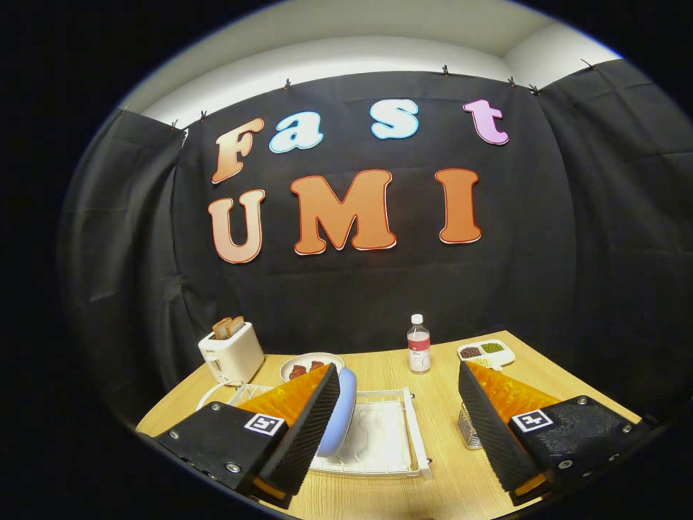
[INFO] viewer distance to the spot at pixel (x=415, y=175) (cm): 74.3
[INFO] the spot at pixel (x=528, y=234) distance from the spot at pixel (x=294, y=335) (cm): 99.5
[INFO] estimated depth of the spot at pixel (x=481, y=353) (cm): 54.5
